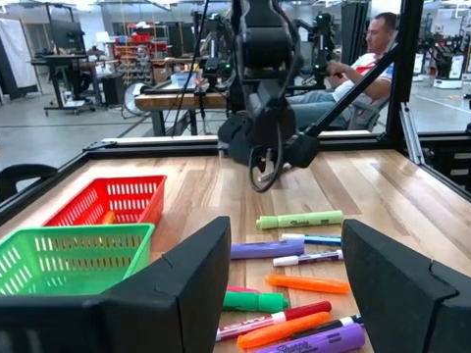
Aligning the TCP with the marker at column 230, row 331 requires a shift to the left.
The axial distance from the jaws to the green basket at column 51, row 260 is 0.206 m.
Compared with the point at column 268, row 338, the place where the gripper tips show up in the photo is higher.
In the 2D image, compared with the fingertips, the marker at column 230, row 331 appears lower.
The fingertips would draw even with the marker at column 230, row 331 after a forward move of 0.121 m.
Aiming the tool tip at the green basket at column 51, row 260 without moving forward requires 0.251 m left and 0.151 m down.
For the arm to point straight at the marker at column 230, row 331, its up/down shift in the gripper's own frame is 0.167 m down.
